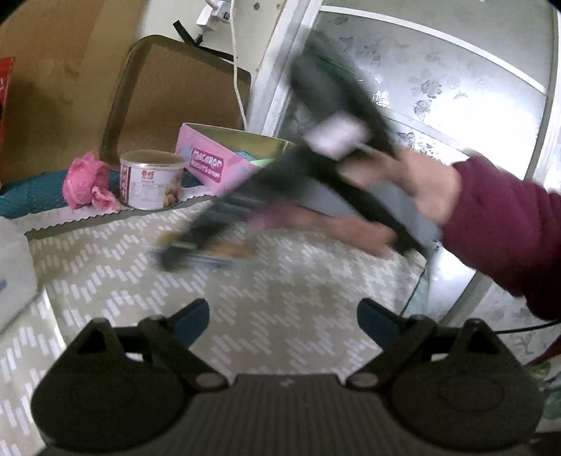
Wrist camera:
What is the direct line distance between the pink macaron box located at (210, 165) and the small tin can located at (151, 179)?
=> It's about 4.9 inches.
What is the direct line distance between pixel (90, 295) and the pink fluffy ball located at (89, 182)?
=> It's about 5.2 inches.
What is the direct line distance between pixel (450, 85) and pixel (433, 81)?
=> It's about 1.7 inches.
